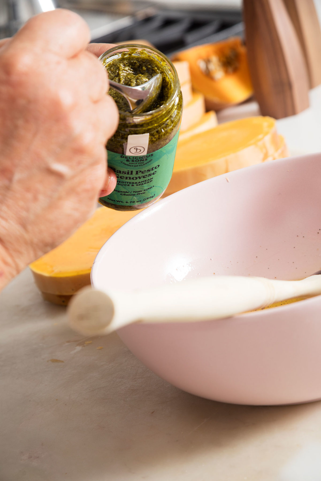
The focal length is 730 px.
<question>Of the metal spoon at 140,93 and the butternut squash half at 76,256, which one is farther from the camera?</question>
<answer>The butternut squash half.</answer>
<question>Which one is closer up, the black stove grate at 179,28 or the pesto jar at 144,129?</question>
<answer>The pesto jar.</answer>
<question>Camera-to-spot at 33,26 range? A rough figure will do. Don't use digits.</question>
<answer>Forty-three centimetres.</answer>
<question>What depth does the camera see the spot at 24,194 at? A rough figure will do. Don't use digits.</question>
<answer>Forty-four centimetres.</answer>
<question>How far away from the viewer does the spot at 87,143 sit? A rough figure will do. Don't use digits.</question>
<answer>Forty-four centimetres.</answer>
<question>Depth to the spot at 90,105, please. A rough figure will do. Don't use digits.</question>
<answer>Forty-four centimetres.</answer>
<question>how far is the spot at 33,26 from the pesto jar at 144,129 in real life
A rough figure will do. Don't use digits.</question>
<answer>Nine centimetres.</answer>
